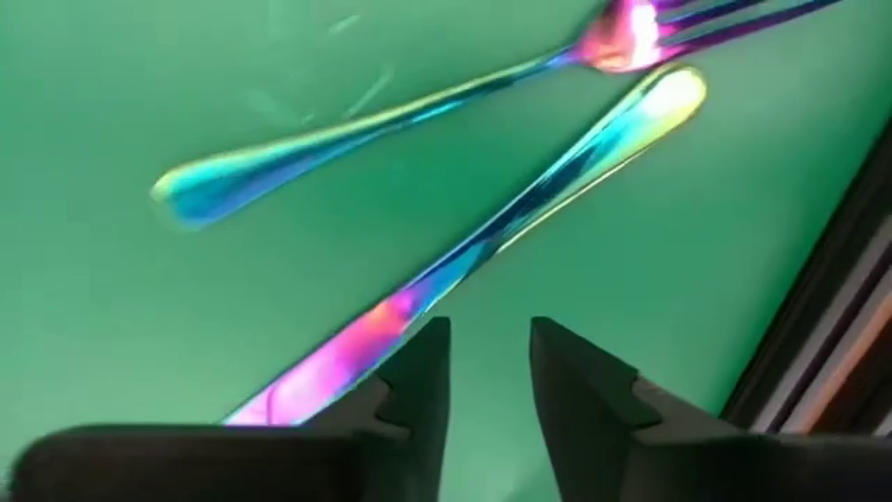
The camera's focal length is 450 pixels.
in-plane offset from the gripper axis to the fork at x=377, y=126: left by 3.3 centimeters, up by 4.4 centimeters
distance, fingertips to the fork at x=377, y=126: 7.3 centimeters
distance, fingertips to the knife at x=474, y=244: 5.3 centimeters
